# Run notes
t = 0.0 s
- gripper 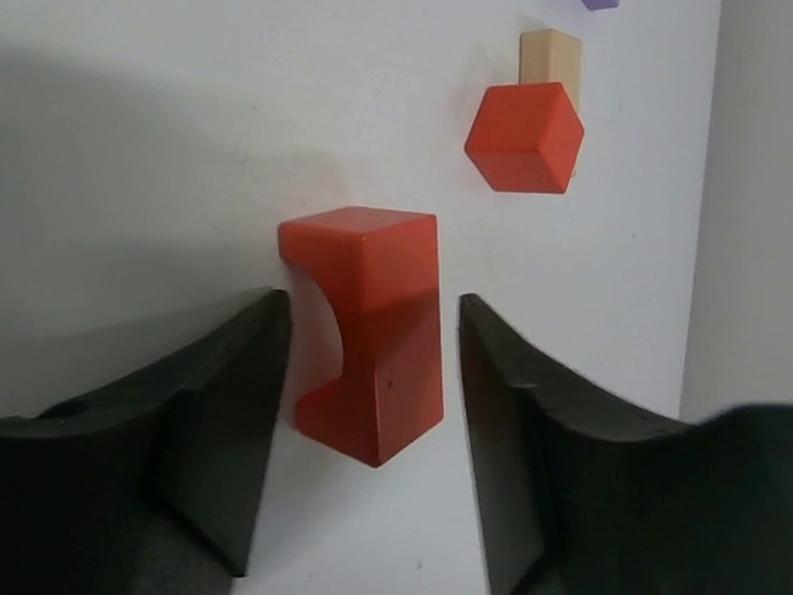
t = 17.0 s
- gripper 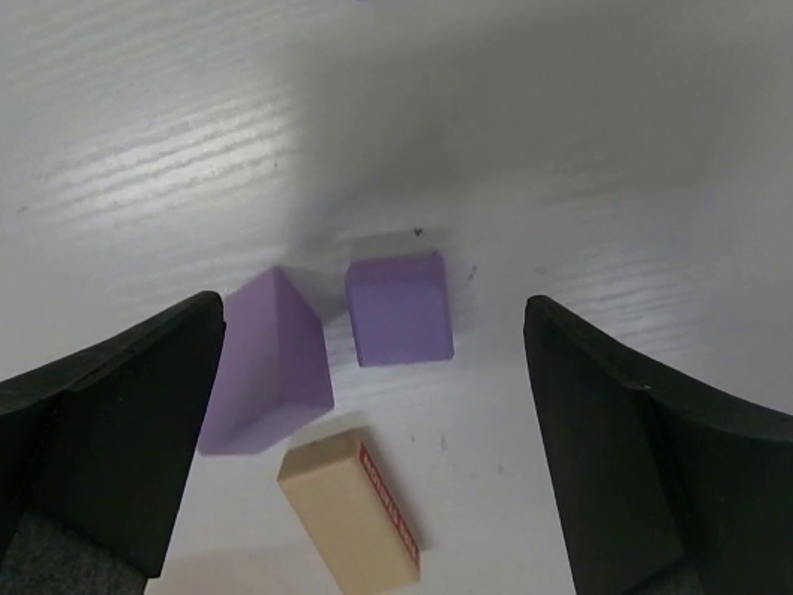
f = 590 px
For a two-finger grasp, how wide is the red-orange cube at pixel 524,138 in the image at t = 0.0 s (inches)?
1.7 inches
